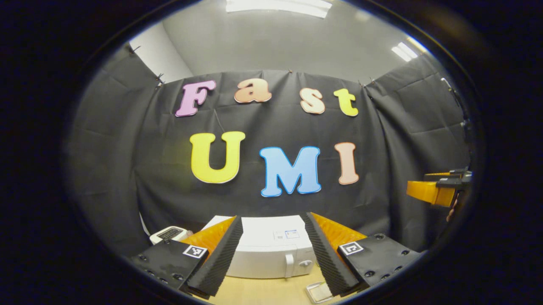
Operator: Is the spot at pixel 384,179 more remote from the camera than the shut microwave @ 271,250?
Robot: Yep.
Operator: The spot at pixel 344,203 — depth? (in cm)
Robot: About 75.2 centimetres.
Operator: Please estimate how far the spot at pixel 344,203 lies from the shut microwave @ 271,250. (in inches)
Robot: About 25.5 inches.
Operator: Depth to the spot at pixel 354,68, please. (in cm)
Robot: About 159.1 centimetres.
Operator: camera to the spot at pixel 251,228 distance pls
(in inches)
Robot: About 19.0 inches.
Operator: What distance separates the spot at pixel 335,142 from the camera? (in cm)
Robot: About 84.1 centimetres.
